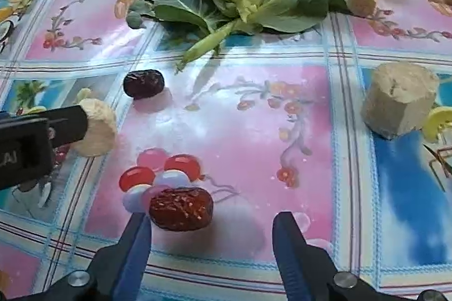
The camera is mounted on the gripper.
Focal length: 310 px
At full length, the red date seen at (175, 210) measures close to 2.8 cm.
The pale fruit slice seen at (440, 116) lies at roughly 13.7 cm from the camera.
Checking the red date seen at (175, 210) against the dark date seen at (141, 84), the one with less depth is the red date.
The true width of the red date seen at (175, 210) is 1.9 cm.
